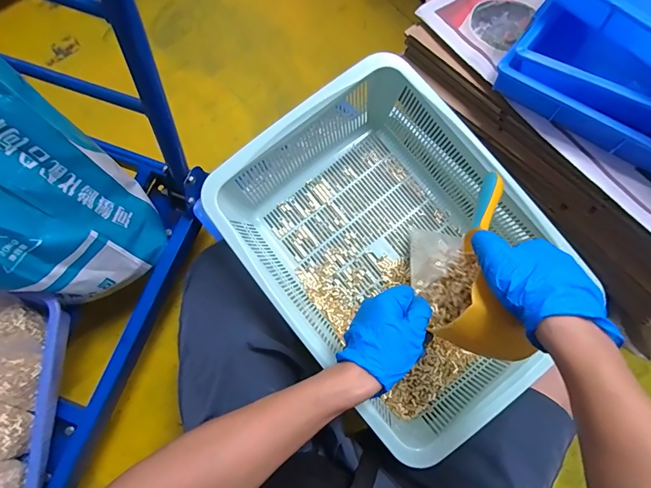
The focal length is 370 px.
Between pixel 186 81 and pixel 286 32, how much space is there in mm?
289

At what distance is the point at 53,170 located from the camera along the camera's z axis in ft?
1.66

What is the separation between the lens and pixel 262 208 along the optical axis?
554 mm

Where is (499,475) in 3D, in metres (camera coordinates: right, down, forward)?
(0.191, 0.254, 0.405)

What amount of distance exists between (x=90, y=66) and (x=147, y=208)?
552mm

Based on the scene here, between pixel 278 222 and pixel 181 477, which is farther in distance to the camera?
pixel 278 222

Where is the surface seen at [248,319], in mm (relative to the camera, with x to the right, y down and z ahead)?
(-98, 96, 474)

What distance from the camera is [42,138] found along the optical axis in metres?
0.48

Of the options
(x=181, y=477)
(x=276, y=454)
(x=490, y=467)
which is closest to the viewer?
(x=181, y=477)

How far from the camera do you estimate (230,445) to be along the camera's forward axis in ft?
0.97

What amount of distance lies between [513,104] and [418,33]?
187 mm

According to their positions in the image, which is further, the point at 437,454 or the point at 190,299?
the point at 190,299

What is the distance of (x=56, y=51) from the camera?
35.41 inches

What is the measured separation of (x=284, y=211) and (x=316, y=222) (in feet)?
0.17

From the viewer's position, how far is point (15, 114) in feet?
1.46

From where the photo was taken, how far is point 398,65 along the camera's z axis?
0.47 meters

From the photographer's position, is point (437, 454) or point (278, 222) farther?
point (278, 222)

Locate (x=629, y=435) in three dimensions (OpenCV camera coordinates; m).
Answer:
(0.171, 0.108, 0.208)

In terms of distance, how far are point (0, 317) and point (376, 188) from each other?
1.965 feet

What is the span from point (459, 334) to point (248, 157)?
0.31 m

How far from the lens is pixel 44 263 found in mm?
509

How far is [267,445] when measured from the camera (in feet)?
0.99

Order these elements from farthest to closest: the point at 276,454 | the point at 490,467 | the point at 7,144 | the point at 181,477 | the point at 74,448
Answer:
the point at 74,448 > the point at 7,144 > the point at 490,467 > the point at 276,454 > the point at 181,477
